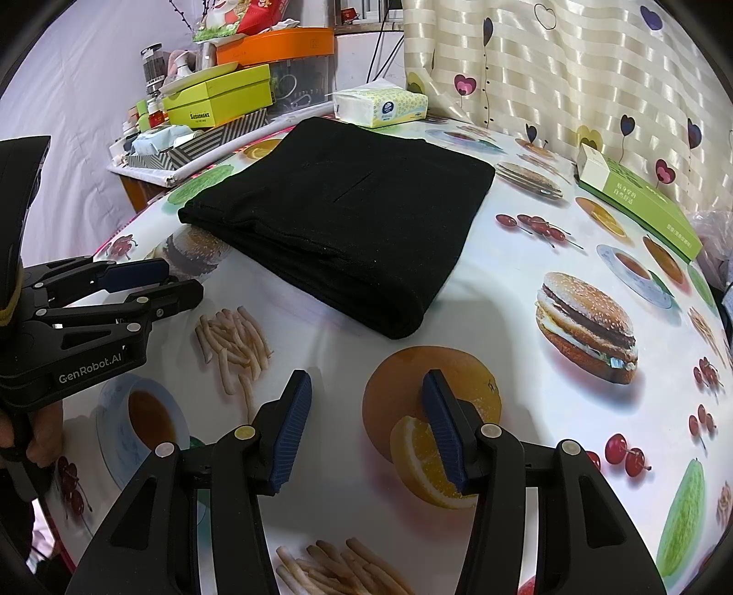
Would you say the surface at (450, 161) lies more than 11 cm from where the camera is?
Yes
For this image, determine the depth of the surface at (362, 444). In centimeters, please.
About 11.1 cm
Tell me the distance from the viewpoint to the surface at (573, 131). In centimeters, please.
About 34.1 cm
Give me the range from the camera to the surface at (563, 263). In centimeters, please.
About 18.0 cm
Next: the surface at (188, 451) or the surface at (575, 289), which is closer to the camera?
The surface at (188, 451)
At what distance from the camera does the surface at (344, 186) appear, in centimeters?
About 19.0 cm
